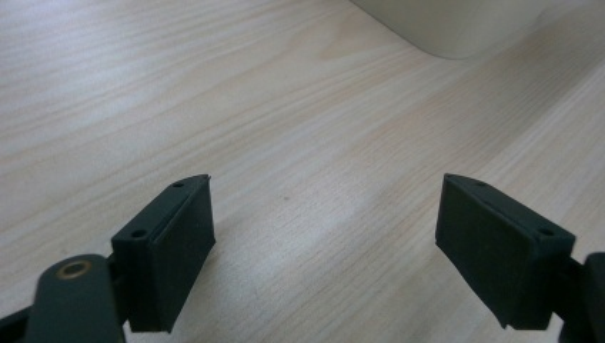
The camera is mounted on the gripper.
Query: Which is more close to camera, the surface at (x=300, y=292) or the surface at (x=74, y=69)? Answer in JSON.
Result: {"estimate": "surface at (x=300, y=292)"}
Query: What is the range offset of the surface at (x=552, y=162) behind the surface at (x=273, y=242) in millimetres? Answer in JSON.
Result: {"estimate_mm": 41}
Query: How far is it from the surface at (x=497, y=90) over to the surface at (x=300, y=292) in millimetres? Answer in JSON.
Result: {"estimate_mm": 161}
